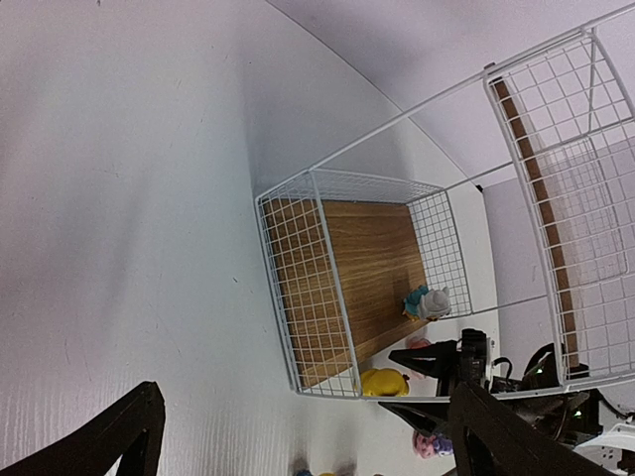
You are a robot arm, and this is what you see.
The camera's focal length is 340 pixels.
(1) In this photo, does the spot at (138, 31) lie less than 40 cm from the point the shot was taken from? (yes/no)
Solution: yes
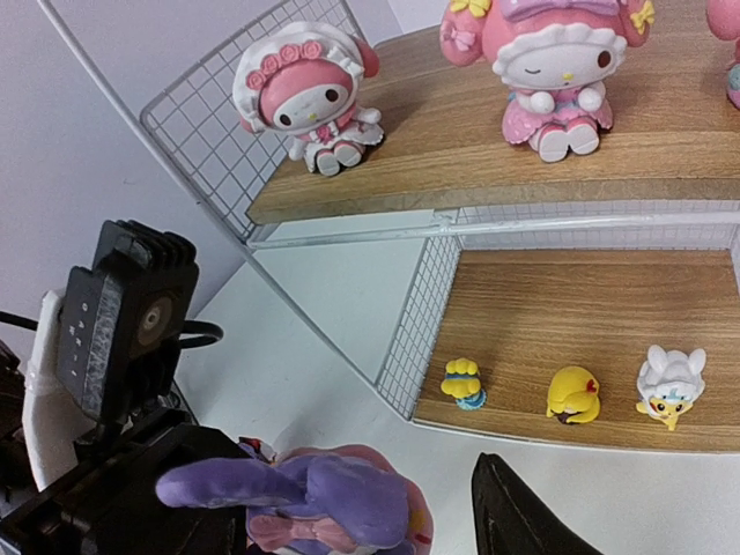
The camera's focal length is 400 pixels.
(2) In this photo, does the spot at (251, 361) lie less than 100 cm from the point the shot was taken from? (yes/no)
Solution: yes
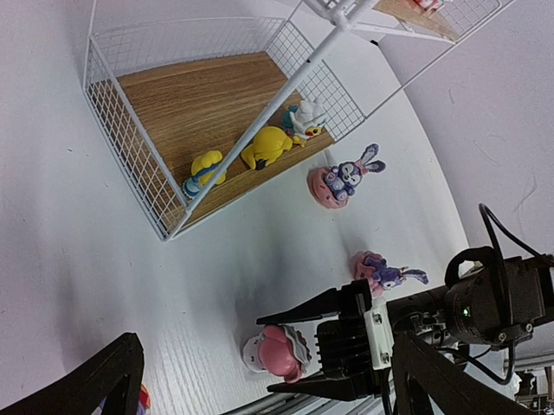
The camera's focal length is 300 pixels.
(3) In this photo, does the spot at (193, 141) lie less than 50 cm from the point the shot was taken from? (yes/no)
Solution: yes
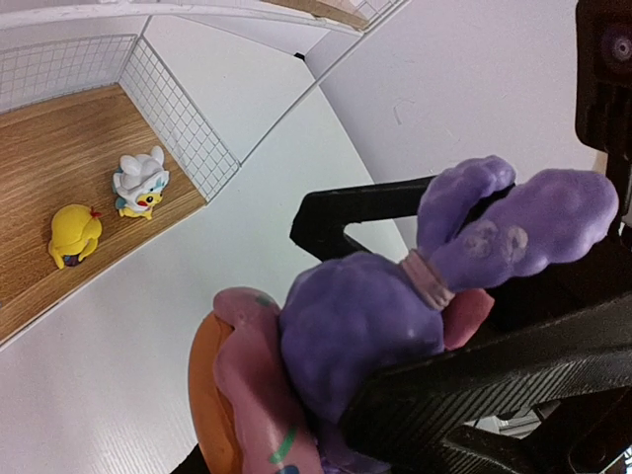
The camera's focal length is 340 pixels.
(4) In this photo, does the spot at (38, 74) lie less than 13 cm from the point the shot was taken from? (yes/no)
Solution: no
